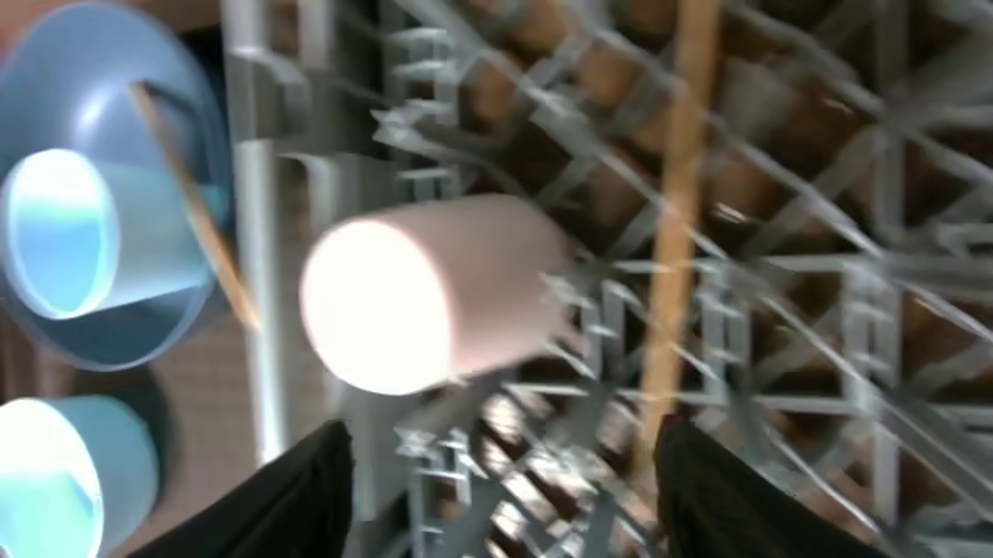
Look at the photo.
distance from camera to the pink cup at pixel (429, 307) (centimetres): 14.5
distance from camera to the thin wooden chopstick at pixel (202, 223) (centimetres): 24.3
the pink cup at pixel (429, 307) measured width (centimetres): 6.0
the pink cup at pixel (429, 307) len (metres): 0.103
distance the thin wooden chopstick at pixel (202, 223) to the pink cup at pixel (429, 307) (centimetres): 16.1
